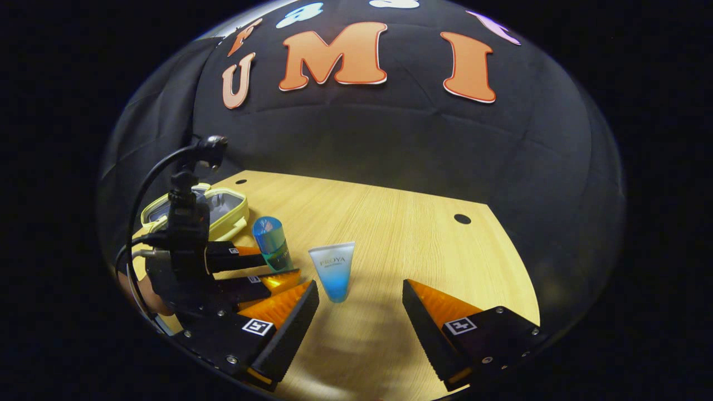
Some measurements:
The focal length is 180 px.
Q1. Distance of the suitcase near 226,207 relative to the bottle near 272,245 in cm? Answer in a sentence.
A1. The suitcase near 226,207 lies at a distance from the bottle near 272,245 of about 36.2 cm.

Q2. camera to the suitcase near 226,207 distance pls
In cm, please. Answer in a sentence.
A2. The camera is separated from the suitcase near 226,207 by 41.4 cm.

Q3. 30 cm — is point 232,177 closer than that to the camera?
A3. no

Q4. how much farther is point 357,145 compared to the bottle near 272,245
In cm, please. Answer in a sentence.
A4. The depth of point 357,145 exceeds that of the bottle near 272,245 by 32.8 cm.

